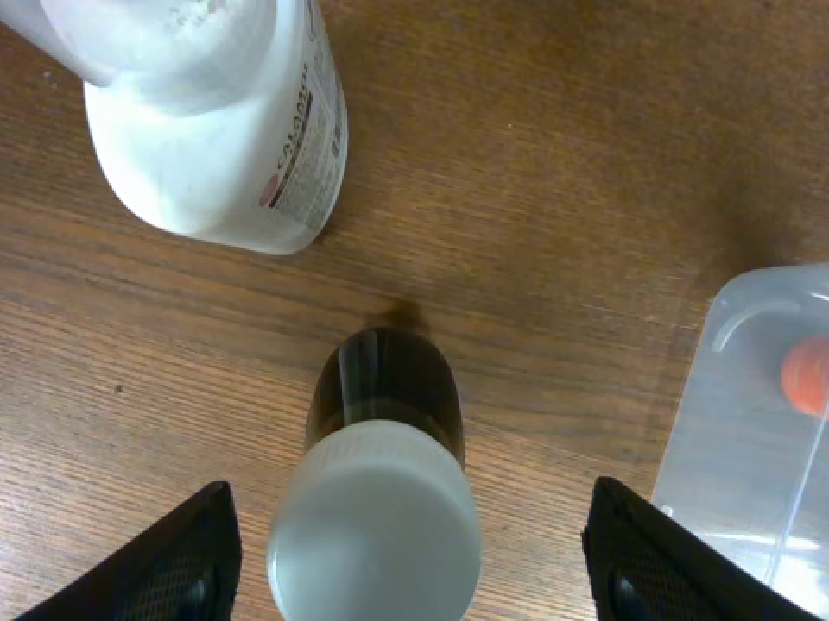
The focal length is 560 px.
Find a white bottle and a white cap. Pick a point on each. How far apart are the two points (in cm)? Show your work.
White bottle: pixel (215, 94), depth: about 7.8 cm
White cap: pixel (375, 533), depth: about 7.5 cm
Difference across the image: about 6.5 cm
Depth difference = 7.8 - 7.5 = 0.3 cm
Total distance = sqrt(difference across the image^2 + depth difference^2) = sqrt(6.5^2 + 0.3^2) = 6.5 cm
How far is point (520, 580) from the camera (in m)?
0.190
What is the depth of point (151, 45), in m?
0.066
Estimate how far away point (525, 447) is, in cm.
18.8
